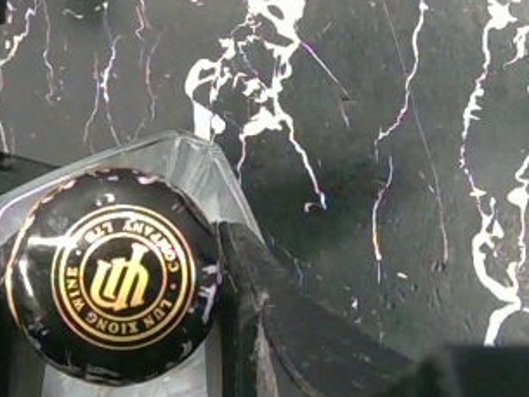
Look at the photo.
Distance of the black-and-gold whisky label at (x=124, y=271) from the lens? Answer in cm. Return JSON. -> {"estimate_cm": 11.0}
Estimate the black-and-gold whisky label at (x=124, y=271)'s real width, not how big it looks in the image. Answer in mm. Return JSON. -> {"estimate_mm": 21}
